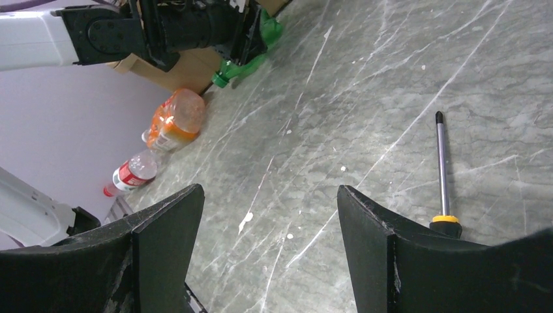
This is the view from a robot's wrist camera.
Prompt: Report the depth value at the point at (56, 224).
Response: Depth: 411 mm.

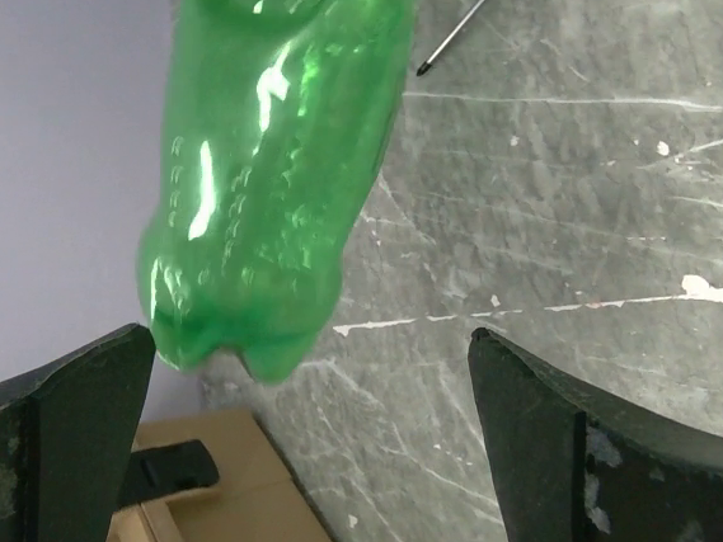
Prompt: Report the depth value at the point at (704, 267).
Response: Depth: 305 mm.

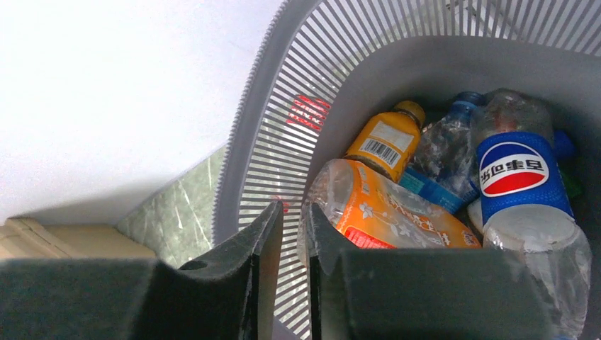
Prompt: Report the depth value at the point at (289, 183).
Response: Depth: 251 mm.

